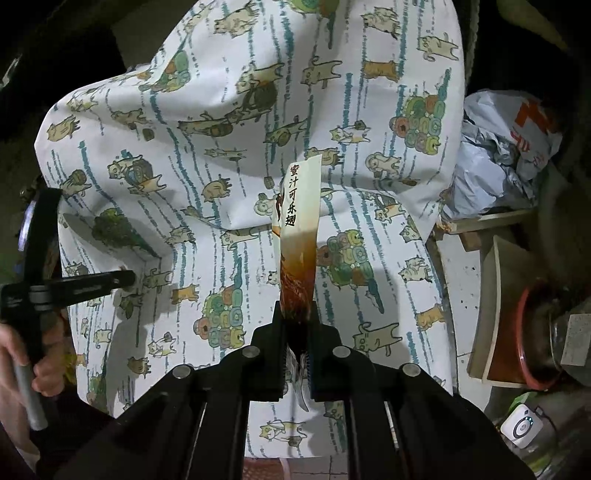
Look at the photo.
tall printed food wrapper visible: Yep
